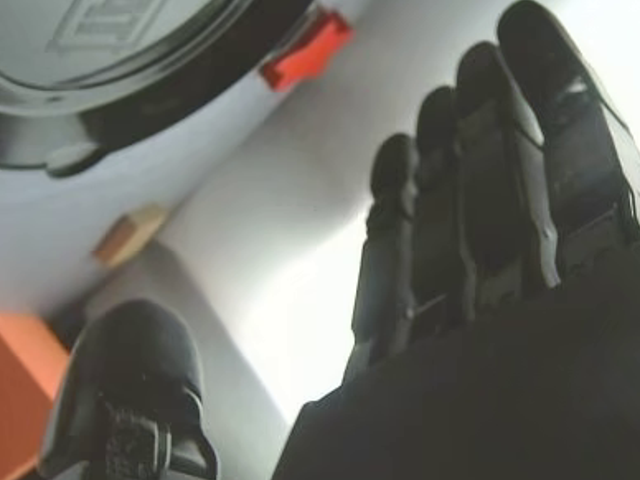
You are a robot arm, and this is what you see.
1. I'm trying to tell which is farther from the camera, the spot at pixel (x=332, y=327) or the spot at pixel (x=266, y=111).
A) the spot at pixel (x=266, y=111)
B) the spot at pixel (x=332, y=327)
B) the spot at pixel (x=332, y=327)
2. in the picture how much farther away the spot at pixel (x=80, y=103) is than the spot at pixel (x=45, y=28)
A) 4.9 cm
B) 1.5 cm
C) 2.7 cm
A) 4.9 cm
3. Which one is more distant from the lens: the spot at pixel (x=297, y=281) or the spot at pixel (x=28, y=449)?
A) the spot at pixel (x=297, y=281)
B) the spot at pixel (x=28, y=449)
A) the spot at pixel (x=297, y=281)
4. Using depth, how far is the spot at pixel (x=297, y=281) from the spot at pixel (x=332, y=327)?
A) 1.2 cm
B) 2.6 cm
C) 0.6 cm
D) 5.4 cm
D) 5.4 cm
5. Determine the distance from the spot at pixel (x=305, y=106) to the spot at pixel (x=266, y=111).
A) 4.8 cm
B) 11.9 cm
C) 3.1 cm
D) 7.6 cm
C) 3.1 cm
